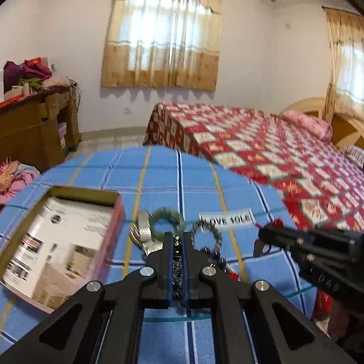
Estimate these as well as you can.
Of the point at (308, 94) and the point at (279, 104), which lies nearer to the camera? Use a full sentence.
Of the two, the point at (308, 94) and the point at (279, 104), the one nearest the camera is the point at (308, 94).
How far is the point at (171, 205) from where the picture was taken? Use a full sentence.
Measured from the camera, the point at (171, 205) is 29.9 cm away.
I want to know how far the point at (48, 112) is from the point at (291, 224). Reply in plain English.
Straight-line distance, the point at (48, 112) to the point at (291, 224): 129.3 cm.
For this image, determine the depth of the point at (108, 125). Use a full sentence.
Seen from the camera, the point at (108, 125) lies at a depth of 202.1 cm.
